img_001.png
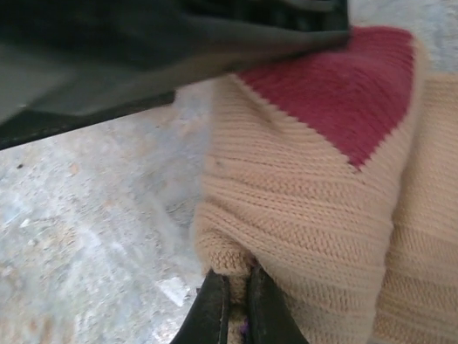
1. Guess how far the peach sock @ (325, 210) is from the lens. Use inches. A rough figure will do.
3 inches
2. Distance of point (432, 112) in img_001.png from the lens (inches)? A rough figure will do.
4 inches
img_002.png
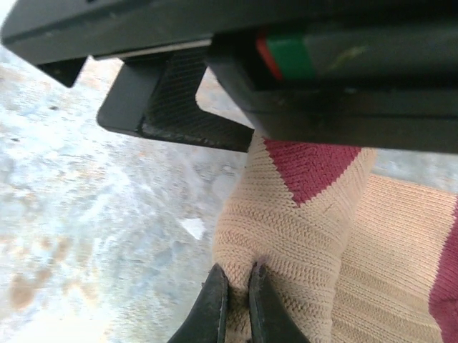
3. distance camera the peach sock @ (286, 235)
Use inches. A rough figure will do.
3 inches
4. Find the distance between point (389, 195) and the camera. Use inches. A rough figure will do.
5 inches
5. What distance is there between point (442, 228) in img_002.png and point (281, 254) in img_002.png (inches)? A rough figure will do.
4 inches
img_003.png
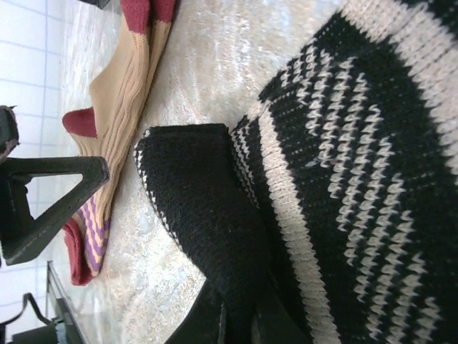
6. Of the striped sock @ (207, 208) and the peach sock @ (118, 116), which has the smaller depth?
the striped sock
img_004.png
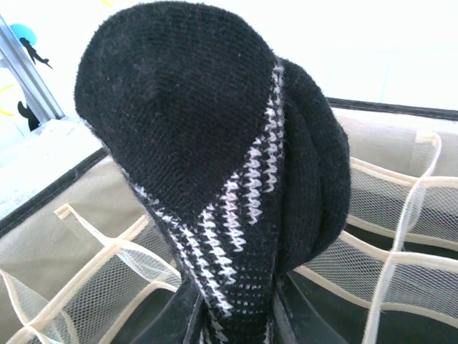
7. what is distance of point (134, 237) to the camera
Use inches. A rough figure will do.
8 inches
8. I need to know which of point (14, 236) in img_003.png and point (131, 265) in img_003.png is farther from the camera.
point (131, 265) in img_003.png
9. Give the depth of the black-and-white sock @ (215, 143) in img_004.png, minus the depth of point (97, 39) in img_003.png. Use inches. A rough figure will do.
-10 inches
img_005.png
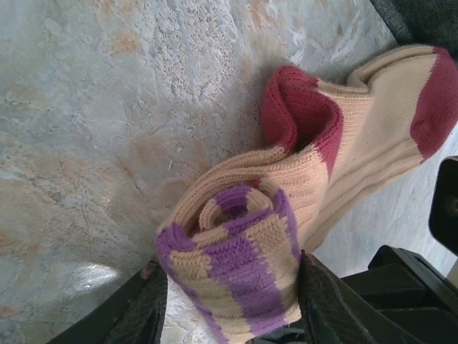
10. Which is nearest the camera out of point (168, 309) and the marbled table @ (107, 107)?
the marbled table @ (107, 107)
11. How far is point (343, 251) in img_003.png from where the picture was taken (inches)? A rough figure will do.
3 inches
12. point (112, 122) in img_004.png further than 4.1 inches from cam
no
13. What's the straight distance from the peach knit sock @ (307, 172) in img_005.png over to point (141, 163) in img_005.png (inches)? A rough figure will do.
2 inches
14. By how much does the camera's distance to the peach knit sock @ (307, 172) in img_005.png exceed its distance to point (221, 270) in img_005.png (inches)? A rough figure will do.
1 inch
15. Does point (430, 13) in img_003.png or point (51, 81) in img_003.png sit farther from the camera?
point (51, 81) in img_003.png
